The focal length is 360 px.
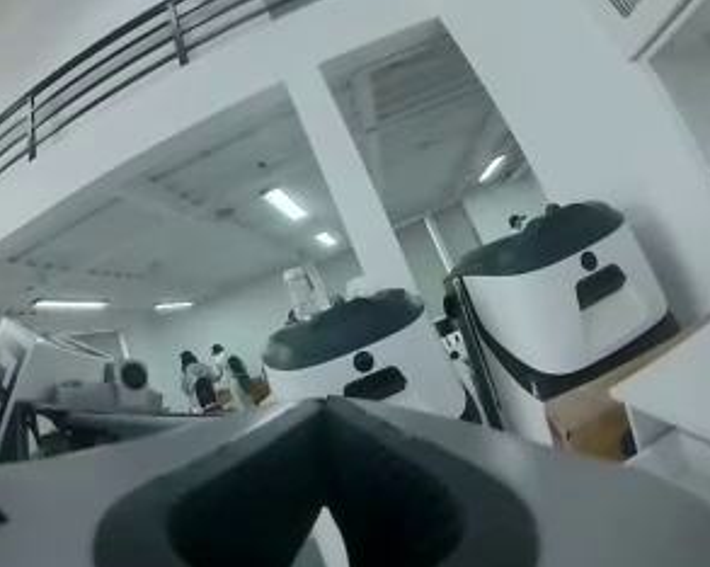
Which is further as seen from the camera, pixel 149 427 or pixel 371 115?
pixel 371 115

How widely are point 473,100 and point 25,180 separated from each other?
4.117 m

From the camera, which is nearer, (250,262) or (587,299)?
(587,299)

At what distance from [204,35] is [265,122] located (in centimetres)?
80.8

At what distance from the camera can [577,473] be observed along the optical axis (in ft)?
0.226

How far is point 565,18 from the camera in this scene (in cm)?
93.2

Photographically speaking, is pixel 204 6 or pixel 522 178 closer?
pixel 204 6

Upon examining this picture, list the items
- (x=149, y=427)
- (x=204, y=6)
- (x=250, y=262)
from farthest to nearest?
1. (x=250, y=262)
2. (x=204, y=6)
3. (x=149, y=427)

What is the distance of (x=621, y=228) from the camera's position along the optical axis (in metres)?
0.952

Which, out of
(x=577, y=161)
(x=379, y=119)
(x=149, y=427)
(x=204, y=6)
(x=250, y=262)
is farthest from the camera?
(x=250, y=262)

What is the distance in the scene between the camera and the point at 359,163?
1.803 meters

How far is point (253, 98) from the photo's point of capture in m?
1.889

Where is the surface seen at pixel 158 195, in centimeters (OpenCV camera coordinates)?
(-169.3, -72.8, 283.1)

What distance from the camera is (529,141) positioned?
62.60 inches

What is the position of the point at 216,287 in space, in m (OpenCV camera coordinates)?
(-2.146, 0.093, 5.503)

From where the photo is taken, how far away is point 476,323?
47.57 inches

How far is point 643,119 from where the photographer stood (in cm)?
87.1

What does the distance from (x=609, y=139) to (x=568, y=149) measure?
269 millimetres

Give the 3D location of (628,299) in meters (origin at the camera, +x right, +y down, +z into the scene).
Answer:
(0.758, 0.066, 0.909)

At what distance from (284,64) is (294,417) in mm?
2207

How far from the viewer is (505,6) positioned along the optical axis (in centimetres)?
118.2

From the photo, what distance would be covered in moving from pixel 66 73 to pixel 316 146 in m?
2.488

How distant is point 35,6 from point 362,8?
3.405 meters
